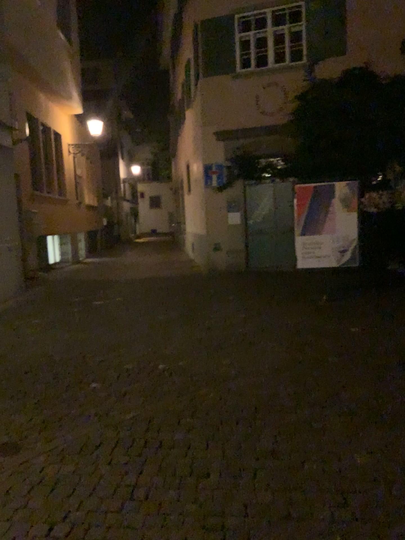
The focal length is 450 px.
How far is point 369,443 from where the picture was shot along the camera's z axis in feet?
9.90

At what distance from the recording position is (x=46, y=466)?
8.96ft

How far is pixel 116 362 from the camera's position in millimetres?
4555

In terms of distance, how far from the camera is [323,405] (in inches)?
141

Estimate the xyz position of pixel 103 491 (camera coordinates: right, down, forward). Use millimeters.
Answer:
(-538, 1246, 2482)

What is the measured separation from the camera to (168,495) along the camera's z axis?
244 centimetres

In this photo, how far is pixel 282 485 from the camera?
2.55 metres

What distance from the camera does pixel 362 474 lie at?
2.66m

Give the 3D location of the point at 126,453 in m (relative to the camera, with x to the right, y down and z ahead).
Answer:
(-0.47, 1.20, 2.86)

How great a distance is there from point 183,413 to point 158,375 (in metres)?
0.84

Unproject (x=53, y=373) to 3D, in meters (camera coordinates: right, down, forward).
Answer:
(-1.39, 1.02, 4.24)

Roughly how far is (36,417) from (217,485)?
5.12ft

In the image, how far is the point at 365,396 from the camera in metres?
3.76

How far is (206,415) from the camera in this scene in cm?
340

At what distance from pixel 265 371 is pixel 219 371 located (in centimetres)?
44
